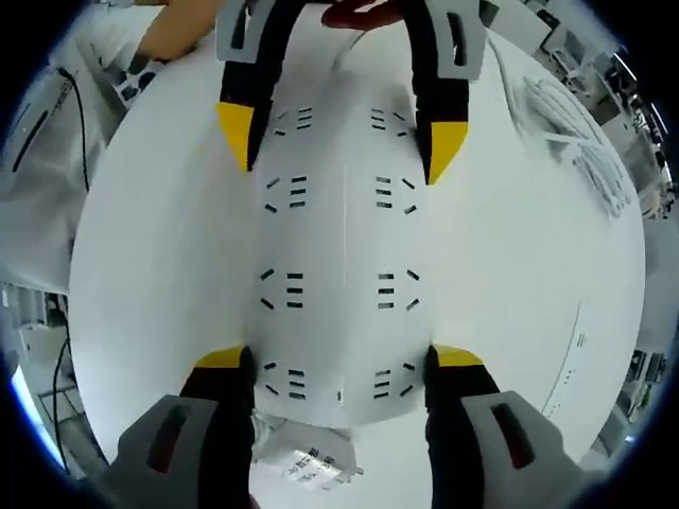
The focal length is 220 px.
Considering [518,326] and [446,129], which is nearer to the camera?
[446,129]

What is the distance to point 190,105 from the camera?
14.4cm

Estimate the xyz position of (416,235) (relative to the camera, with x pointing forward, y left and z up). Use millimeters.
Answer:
(106, -38, 9)

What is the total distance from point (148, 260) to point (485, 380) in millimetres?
220

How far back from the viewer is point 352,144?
0.102 metres

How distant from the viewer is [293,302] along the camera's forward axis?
9.6 cm

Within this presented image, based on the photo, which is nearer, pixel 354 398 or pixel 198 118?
pixel 354 398

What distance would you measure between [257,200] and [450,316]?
0.131 m

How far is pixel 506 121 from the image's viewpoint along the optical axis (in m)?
0.141

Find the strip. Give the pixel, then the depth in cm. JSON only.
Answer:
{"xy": [340, 286], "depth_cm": 9.5}

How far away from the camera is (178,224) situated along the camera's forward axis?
0.429 ft

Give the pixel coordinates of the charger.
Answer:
(308, 461)

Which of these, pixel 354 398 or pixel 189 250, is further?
pixel 189 250

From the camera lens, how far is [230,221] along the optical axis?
13.0 cm

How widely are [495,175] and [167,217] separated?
254mm

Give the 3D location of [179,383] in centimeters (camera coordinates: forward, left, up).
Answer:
(11.8, 12.2, -10.0)

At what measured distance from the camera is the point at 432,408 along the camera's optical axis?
0.219 feet

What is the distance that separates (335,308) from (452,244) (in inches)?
3.39

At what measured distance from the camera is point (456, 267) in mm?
127
